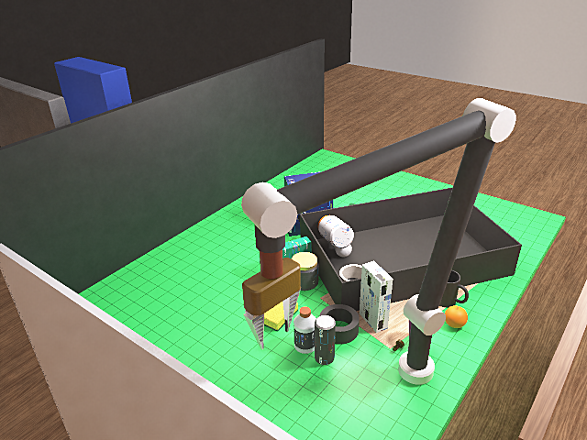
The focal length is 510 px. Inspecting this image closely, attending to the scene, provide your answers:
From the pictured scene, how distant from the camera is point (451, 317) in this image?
142.3 centimetres

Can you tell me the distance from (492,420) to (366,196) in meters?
1.030

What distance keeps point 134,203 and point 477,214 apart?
117.5cm

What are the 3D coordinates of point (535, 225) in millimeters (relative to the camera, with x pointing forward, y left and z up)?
(1893, -899, -22)

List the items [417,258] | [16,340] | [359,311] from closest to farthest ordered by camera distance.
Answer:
1. [359,311]
2. [417,258]
3. [16,340]

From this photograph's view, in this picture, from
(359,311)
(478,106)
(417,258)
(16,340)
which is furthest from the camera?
(16,340)

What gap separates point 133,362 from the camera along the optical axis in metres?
1.095

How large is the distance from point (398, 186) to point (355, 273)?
672 millimetres

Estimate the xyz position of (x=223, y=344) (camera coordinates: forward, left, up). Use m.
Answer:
(1.419, 0.196, -0.346)

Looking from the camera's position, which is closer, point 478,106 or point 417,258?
point 478,106

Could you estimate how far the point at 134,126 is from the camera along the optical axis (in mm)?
1593

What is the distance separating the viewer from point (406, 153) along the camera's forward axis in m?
0.912

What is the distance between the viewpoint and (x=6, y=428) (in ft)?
6.760

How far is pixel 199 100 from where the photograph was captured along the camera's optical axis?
177.8cm

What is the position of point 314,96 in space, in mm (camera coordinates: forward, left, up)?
(2335, -95, 566)

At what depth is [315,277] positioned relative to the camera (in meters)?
1.592

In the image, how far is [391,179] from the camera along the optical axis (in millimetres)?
2238

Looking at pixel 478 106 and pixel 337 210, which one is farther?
pixel 337 210

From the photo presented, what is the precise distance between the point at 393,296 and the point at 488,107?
0.716 meters

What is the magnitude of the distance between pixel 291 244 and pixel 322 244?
0.198m

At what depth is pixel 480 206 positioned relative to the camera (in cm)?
202.1

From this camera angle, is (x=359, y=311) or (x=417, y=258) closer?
(x=359, y=311)

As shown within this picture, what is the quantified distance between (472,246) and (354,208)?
1.422 feet
